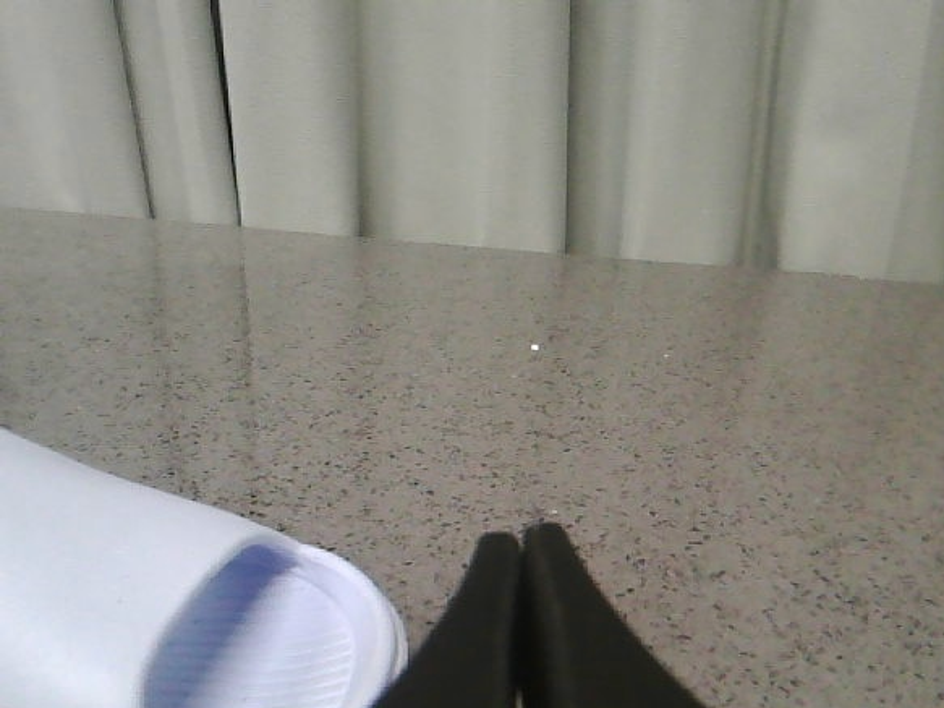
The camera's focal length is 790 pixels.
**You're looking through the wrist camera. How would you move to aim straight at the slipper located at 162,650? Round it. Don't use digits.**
Eight centimetres left; four centimetres down.

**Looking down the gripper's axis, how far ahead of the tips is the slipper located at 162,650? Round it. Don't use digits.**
Four centimetres.

